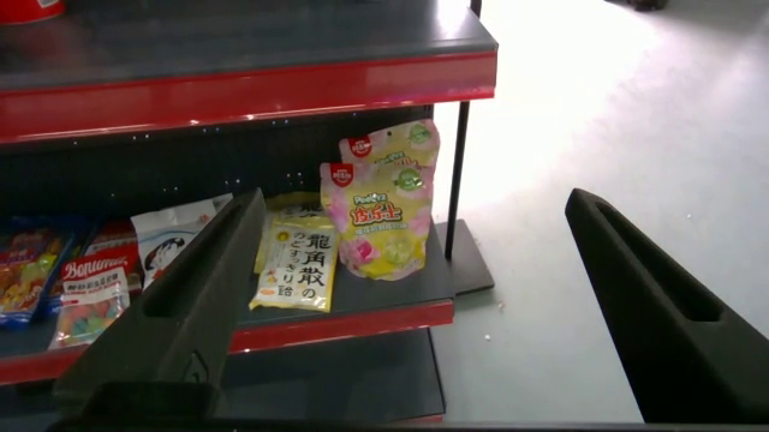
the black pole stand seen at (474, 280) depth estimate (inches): 49.5
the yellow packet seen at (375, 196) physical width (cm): 15.5
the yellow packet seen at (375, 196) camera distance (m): 0.596
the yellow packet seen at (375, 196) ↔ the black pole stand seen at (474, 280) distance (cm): 76.1
